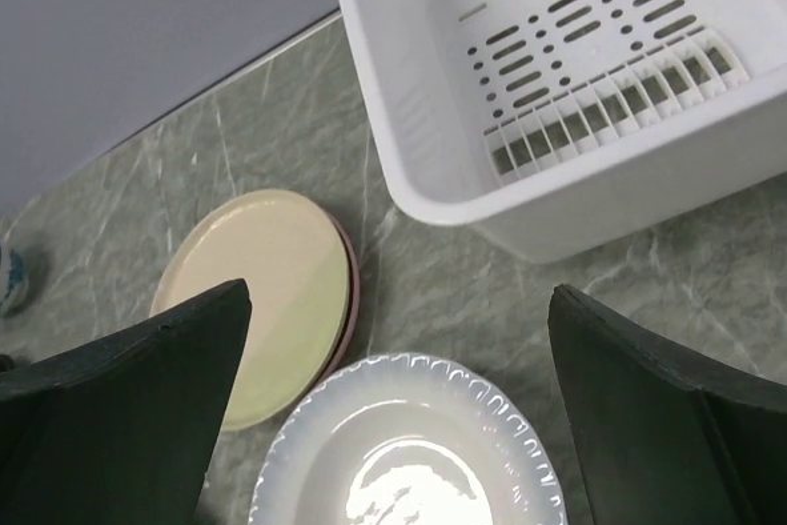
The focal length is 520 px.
The straight-line distance between the gripper tips and the white plate at x=405, y=456 is 25 centimeters.
